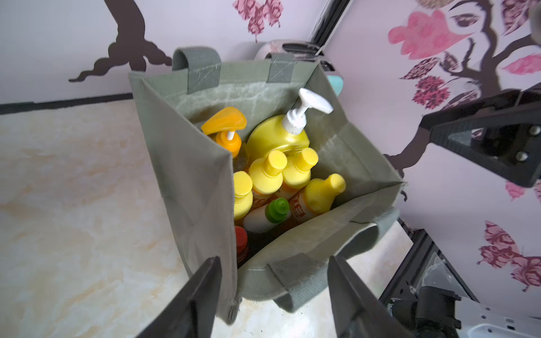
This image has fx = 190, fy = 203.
Prompt: Viewing this photo on a small screen that starts at the top and scrolls down, which of the green cap at (277, 209) or the white pump at (294, 122) comes into view first?
Response: the white pump

Prompt: Calling sorted(objects, key=lambda o: o.y) on pixel coordinates with y pointing down, which is last, the green cap at (277, 209) or the white pump at (294, 122)?
Response: the green cap

